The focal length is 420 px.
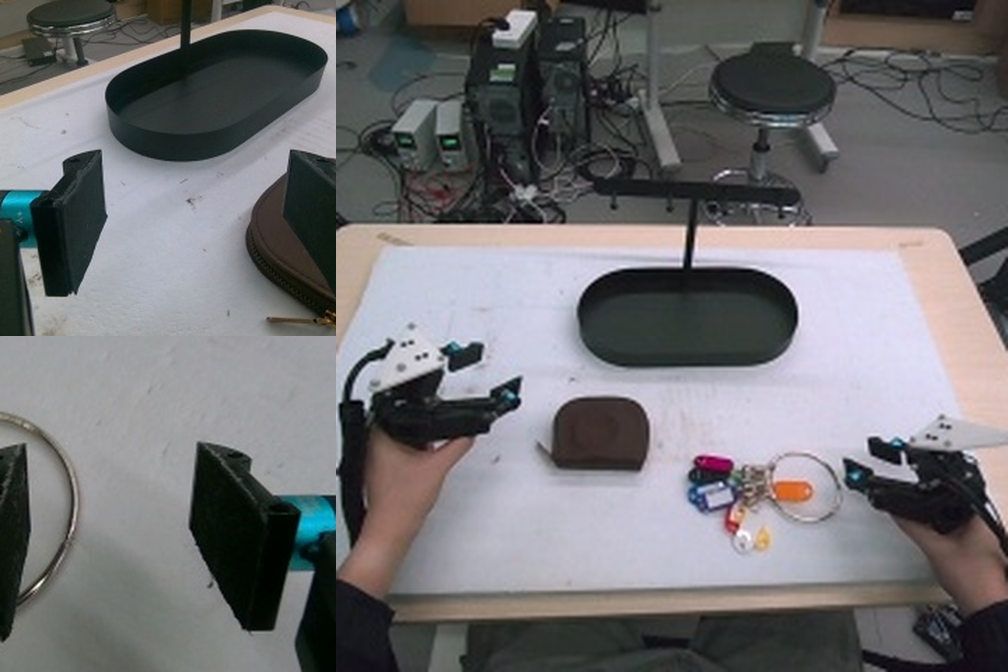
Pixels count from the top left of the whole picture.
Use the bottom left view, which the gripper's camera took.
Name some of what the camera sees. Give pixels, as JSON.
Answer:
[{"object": "steel ring", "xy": [66, 488]}]

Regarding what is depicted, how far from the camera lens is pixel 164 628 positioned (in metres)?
0.13

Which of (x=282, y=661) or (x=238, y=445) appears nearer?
(x=282, y=661)

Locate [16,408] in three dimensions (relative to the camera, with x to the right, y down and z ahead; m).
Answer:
(-0.062, -0.040, 0.167)

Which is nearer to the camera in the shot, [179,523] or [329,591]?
[329,591]

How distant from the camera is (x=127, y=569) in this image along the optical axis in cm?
13.6

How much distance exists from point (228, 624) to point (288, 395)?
0.10 metres

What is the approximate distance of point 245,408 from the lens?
180 mm

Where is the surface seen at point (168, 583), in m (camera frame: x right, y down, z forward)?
(-0.001, 0.025, 0.136)

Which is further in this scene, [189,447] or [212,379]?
[212,379]

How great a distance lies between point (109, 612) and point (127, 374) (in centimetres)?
10.6

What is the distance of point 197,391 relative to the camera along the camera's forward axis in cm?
18.2

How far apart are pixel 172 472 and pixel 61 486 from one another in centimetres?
4.1

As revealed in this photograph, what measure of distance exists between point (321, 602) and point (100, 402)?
122mm

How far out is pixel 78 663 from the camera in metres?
0.12

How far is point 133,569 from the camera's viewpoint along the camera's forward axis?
13.6cm

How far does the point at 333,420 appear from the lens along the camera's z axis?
18.2 cm

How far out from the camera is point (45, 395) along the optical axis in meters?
0.17
